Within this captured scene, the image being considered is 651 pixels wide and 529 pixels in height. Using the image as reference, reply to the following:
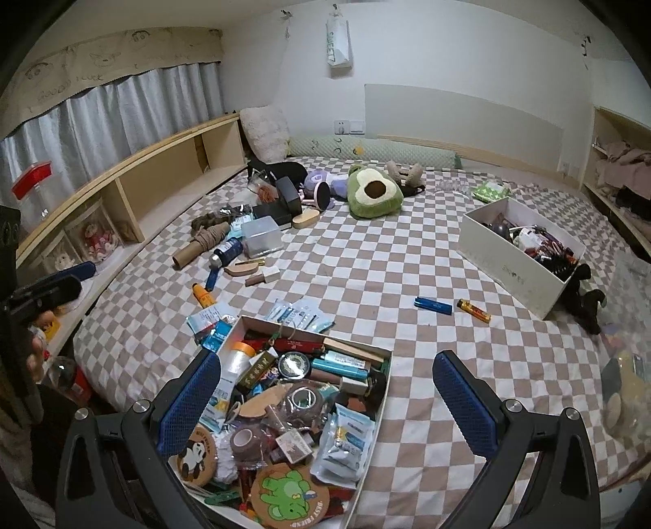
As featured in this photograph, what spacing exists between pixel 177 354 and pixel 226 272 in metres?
0.256

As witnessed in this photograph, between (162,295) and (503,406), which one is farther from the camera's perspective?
(162,295)

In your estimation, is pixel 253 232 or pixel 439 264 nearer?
pixel 439 264

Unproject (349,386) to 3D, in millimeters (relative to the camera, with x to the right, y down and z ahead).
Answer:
(30, 153, 336)

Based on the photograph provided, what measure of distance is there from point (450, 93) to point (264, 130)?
95.9 centimetres

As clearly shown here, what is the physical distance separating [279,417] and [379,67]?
56.34 inches

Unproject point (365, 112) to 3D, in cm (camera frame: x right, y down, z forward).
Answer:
(19.9, -89.3, 111.0)

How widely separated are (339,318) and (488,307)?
32.4 cm

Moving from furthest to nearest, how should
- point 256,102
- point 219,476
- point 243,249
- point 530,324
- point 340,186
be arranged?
point 256,102 → point 340,186 → point 243,249 → point 530,324 → point 219,476

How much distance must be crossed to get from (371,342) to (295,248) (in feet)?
1.151

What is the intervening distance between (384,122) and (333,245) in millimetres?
919

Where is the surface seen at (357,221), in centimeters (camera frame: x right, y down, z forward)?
(8.9, -17.5, 74.2)

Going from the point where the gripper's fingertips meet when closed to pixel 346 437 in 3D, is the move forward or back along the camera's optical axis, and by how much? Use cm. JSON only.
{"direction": "forward", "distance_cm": 12.9}

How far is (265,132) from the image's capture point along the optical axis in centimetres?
104.5

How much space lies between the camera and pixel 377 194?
0.707 m

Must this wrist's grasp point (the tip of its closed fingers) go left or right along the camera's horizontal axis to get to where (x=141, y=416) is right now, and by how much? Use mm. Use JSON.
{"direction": "left", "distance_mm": 62}

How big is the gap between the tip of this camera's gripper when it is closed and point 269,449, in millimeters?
230

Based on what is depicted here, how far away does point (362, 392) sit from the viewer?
13.34 inches

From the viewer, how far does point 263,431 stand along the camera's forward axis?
26.8 centimetres

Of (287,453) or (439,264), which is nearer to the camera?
(287,453)

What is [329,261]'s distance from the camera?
61.5 centimetres

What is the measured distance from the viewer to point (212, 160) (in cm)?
116.0

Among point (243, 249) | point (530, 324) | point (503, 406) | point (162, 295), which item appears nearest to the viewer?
point (503, 406)

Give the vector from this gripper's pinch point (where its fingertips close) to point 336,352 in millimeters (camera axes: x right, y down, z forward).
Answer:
(12, 75, 248)

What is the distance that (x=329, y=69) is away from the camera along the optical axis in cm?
98.1

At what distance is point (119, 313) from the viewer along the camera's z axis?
1.575 feet

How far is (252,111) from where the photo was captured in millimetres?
980
